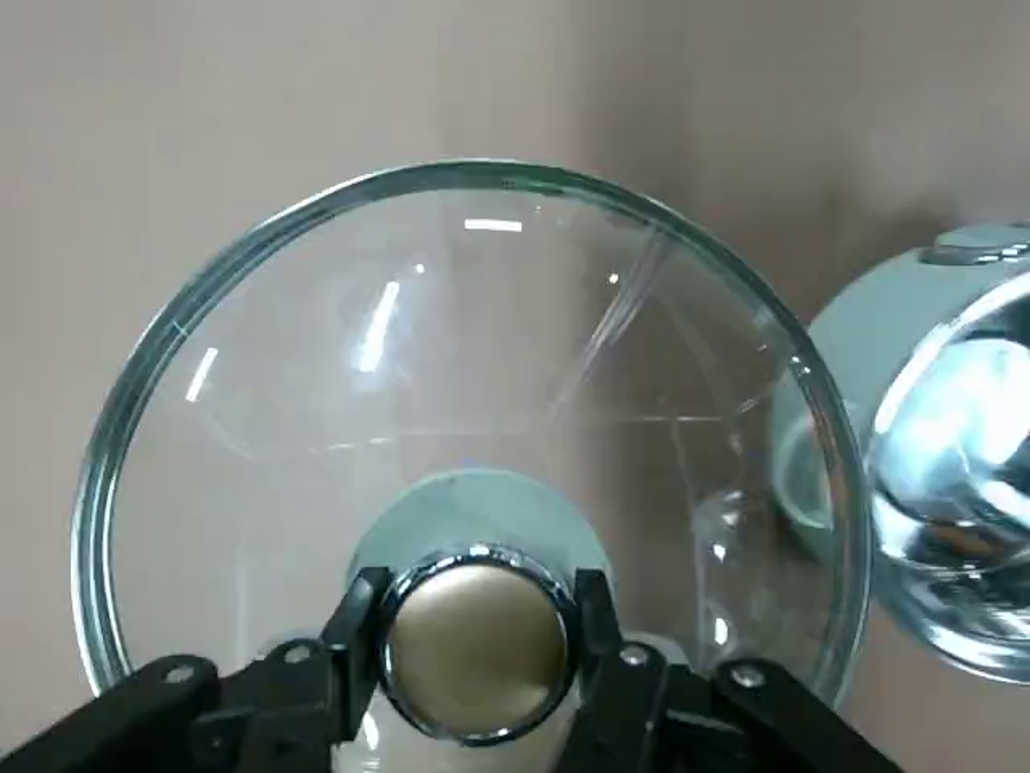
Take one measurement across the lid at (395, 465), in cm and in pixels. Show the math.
Actual span ≈ 23.3 cm
Edge pixels: (86, 465), (856, 465)
Span in the image = 856 - 86 = 770 px
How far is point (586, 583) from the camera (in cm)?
13.7
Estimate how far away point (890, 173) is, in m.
0.41
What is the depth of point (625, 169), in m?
0.42
